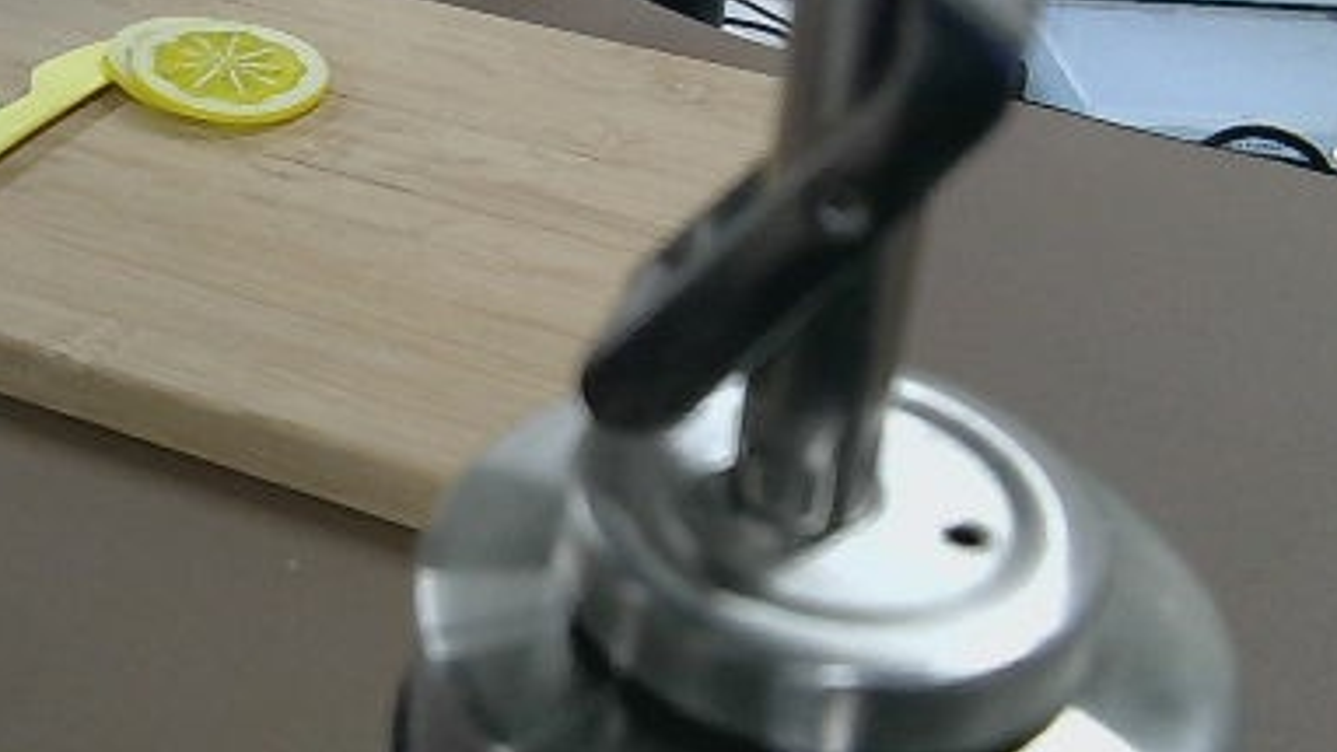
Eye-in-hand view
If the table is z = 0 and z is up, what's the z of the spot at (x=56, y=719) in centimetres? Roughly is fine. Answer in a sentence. Its height is 0 cm.
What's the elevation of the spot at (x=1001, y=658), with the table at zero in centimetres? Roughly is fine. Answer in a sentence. It's 17 cm up.
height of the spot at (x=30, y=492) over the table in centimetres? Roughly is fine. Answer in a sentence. Its height is 0 cm.
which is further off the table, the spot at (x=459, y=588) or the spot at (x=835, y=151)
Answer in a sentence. It's the spot at (x=835, y=151).
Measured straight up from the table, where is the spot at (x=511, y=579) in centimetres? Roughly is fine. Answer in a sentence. It's 17 cm up.
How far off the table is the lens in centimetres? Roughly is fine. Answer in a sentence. The camera is at 24 cm.
